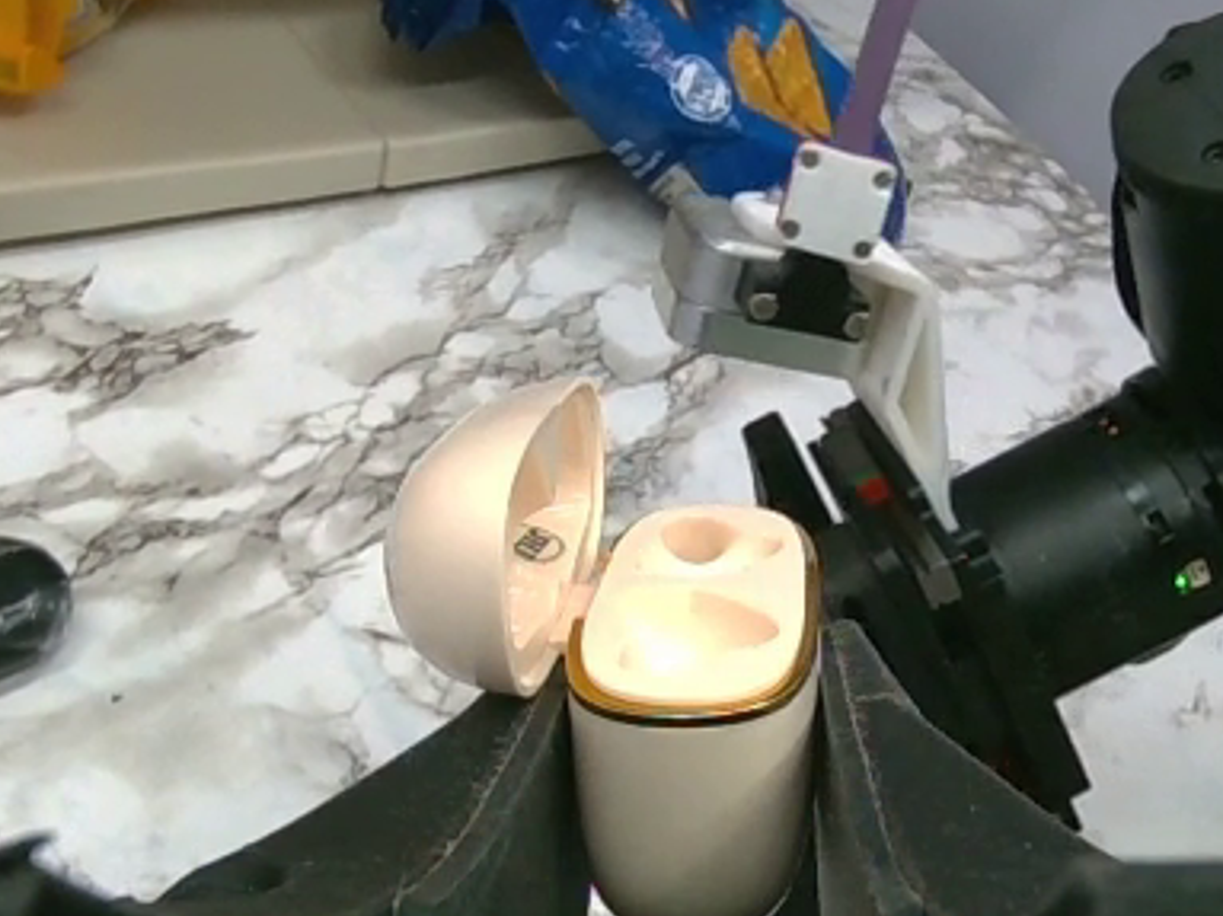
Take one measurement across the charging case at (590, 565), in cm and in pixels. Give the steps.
Physical span: about 4.9 cm
Opposite edges: (476, 413), (801, 844)
Span in pixels = sqrt((801 - 476)^2 + (844 - 413)^2) = 540 px
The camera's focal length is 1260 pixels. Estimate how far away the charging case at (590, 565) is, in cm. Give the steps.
Depth = focal length * physical span / span in pixels = 1260 * 4.9 / 540 = 11.4 cm
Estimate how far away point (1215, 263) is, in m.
0.222
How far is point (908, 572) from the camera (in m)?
0.239
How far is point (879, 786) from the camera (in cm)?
9.3
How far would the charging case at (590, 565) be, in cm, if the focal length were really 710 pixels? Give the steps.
Depth = focal length * physical span / span in pixels = 710 * 4.9 / 540 = 6.4 cm
